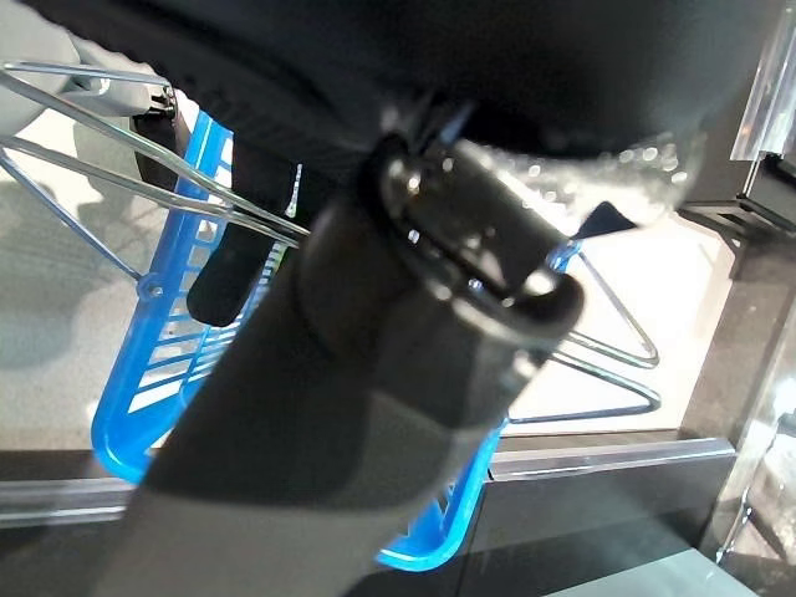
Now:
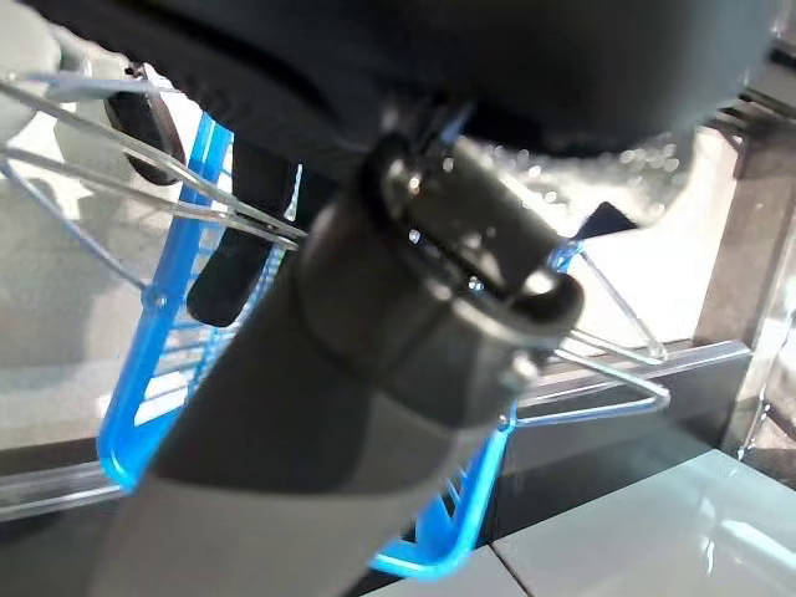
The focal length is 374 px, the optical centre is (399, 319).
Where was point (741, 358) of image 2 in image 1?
[726, 458]
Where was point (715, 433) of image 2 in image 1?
[695, 531]
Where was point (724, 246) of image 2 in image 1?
[716, 342]
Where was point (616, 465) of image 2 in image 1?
[590, 553]
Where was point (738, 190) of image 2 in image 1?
[733, 291]
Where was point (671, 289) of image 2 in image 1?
[661, 376]
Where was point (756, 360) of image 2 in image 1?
[741, 460]
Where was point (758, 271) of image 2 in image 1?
[747, 372]
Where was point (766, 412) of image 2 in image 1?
[748, 516]
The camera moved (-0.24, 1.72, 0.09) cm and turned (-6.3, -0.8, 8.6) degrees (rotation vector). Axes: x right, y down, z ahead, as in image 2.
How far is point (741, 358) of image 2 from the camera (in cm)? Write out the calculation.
Match in image 1: (726, 458)
Lens distortion: small
With the camera's turn undone = (726, 458) rotated by (6.3, 0.8, -8.6) degrees = (740, 365)
Parallax in y = 365 − 358 = 7 px, too small to triangulate
Depth ≈ 96.3 cm
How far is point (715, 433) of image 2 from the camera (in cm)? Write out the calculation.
Match in image 1: (695, 531)
Lens distortion: small
With the camera's turn undone = (695, 531) rotated by (6.3, 0.8, -8.6) degrees = (714, 438)
Parallax in y = 438 − 433 = 5 px, too small to triangulate
Depth ≈ 103.3 cm
